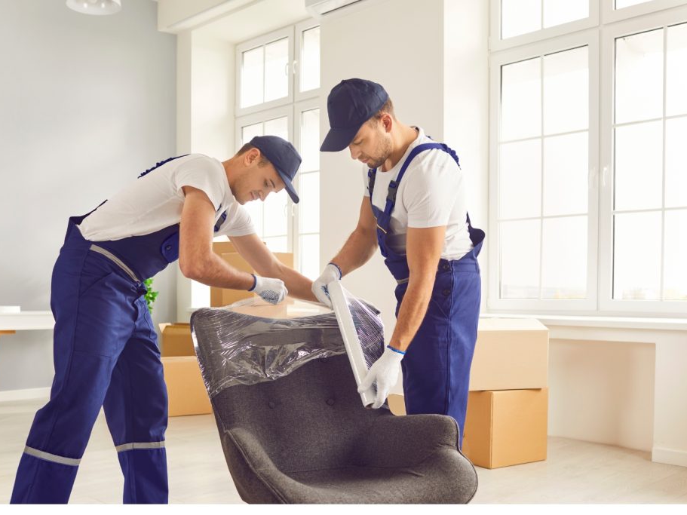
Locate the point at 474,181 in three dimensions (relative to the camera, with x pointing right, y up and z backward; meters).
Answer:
(0.72, 0.42, -3.96)

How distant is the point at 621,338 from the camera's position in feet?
10.7

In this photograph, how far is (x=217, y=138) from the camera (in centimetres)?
584

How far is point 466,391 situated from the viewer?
1.86m

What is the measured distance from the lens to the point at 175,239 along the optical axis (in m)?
2.02

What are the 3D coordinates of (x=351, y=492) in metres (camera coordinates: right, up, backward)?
(0.02, -0.48, -1.48)

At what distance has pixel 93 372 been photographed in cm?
185

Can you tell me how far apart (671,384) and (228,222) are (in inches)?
82.2

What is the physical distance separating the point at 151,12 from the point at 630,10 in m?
3.74

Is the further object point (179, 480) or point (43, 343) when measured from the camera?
point (43, 343)

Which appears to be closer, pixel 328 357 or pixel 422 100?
pixel 328 357

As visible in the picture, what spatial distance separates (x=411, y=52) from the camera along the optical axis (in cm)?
396

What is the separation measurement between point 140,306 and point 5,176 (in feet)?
11.3

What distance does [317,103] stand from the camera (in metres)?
5.18

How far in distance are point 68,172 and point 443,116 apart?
2.91 m

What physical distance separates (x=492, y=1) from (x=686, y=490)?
8.89ft

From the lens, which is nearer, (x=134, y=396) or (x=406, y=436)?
(x=406, y=436)

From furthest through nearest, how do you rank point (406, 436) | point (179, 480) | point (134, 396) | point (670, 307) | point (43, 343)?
1. point (43, 343)
2. point (670, 307)
3. point (179, 480)
4. point (134, 396)
5. point (406, 436)

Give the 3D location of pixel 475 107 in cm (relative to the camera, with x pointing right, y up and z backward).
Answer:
(73, 82, -396)

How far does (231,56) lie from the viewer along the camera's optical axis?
234 inches

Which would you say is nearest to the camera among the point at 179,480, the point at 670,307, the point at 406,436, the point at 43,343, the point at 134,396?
the point at 406,436

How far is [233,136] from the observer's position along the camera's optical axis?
19.5 feet

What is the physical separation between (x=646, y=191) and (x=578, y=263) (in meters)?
0.49
